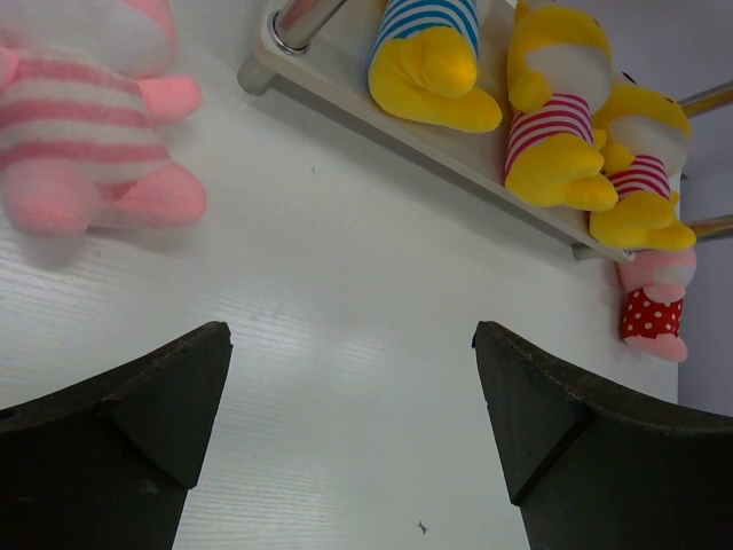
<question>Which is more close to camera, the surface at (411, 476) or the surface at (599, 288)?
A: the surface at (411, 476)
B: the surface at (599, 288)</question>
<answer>A</answer>
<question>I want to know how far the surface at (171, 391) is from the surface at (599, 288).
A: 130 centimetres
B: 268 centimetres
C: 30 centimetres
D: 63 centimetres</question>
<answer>D</answer>
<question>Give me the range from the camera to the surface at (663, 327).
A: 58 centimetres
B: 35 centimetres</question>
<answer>A</answer>
